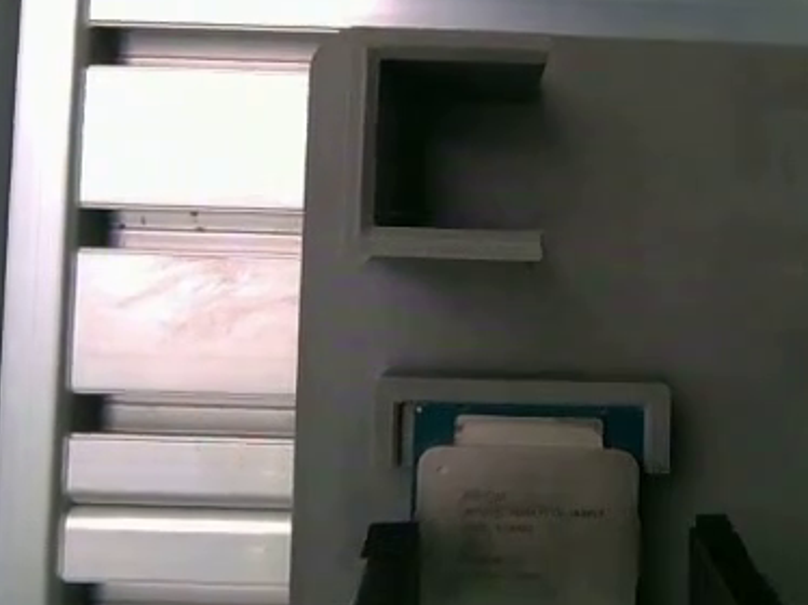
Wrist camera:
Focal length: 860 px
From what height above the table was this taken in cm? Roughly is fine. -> 19 cm.
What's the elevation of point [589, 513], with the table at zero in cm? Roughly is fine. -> 2 cm.
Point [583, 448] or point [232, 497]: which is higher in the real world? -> Point [583, 448].
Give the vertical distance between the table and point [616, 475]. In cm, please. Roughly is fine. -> 2 cm.
